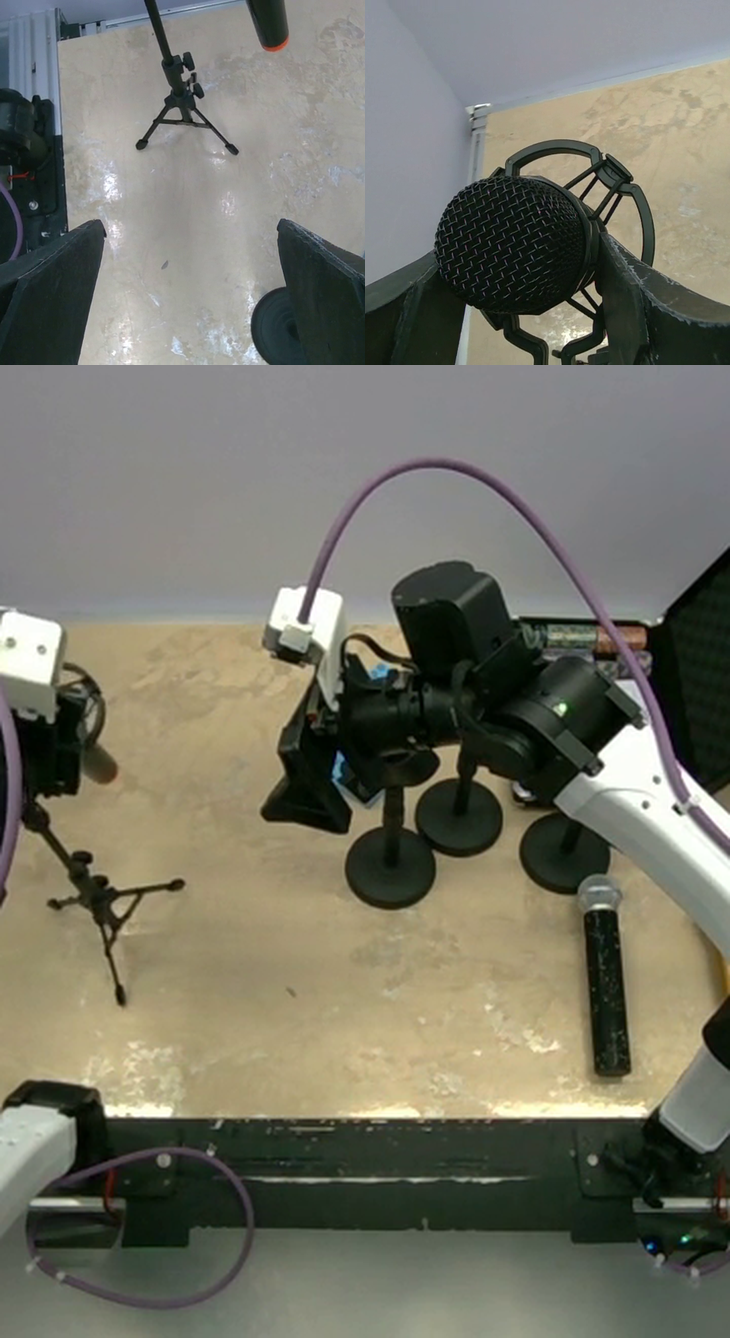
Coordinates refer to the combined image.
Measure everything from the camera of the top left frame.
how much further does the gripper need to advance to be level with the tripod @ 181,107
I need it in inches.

12.7 inches

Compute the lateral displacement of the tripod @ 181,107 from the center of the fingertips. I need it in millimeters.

left: 12 millimeters

